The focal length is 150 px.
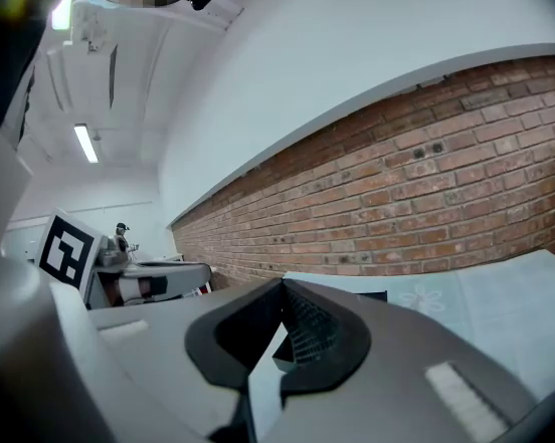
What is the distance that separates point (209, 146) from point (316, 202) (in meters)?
0.921

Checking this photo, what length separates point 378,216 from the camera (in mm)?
510

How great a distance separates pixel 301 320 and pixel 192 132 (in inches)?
68.60

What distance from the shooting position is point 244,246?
1.160 meters

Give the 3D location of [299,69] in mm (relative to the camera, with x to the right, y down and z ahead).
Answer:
(83, -608, 436)

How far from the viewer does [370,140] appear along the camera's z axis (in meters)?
0.462

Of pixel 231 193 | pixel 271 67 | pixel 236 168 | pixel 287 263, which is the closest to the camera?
pixel 271 67

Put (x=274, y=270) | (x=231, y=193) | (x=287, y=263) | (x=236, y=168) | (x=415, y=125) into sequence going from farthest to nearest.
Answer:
1. (x=231, y=193)
2. (x=274, y=270)
3. (x=287, y=263)
4. (x=236, y=168)
5. (x=415, y=125)

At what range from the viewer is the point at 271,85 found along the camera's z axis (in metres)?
0.541

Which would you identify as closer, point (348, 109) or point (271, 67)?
point (348, 109)

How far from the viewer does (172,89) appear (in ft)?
4.733

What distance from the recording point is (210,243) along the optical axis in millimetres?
1652

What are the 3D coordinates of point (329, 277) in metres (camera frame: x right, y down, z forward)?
(0.242, 0.270, 0.683)

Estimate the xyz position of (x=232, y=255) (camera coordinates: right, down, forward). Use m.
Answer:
(-0.398, 0.308, 1.330)

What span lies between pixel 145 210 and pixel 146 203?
183 mm

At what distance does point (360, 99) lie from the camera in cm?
36.6

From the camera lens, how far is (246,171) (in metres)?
0.904

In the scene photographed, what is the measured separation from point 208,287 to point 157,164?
13.178 feet

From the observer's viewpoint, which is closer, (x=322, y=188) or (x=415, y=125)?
(x=415, y=125)

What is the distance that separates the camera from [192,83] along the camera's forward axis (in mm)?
1206

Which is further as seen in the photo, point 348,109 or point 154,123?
point 154,123

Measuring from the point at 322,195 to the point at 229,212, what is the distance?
32.44 inches

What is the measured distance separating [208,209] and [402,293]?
5.378ft
